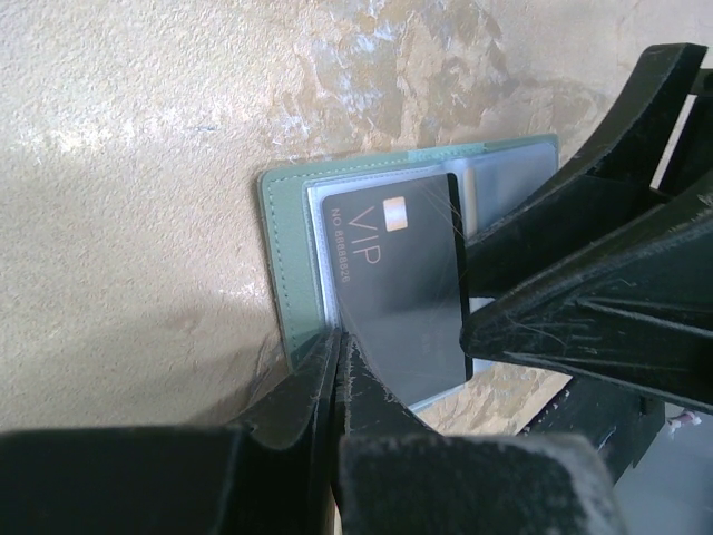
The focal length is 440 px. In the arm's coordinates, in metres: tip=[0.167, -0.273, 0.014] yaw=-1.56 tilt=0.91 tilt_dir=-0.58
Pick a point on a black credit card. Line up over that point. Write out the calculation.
Black credit card: pixel (401, 280)
Spot straight below the gripper: (330, 338)
Gap right in the picture ~ 0.022 m
Gap up in the picture ~ 0.021 m
Picture right, in the arm's axes = (cos(yaw), sin(yaw)) = (cos(-1.56), sin(-1.56)) = (0.011, -1.000)
Picture up, in the arm's axes = (-sin(yaw), cos(yaw)) = (1.000, 0.011)
Move = gap right * picture right + gap up * picture up = 0.022 * (0.011, -1.000) + 0.021 * (1.000, 0.011) = (0.021, -0.022) m
Goal = tip + move = (0.167, -0.273) + (0.021, -0.022) = (0.188, -0.295) m
Distance to move = sqrt(0.021**2 + (-0.022)**2) = 0.030 m
Lined up before the move (within 0.02 m)? 0.030 >= 0.02, so no
